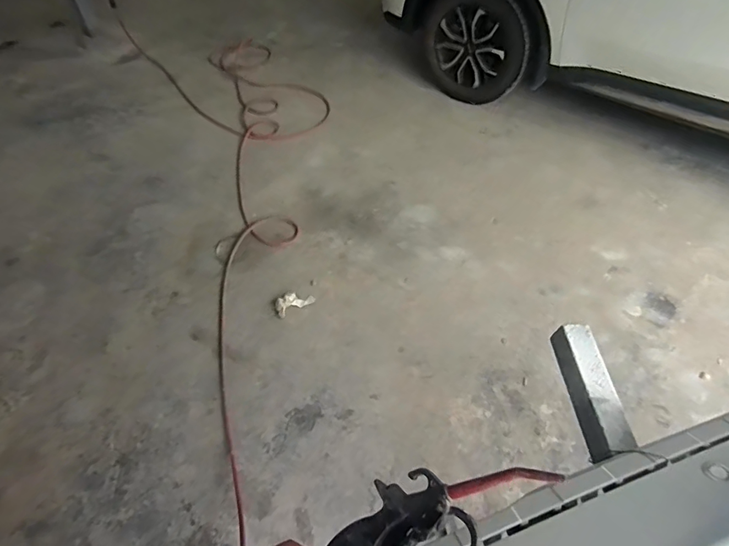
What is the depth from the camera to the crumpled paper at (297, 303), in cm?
190.8
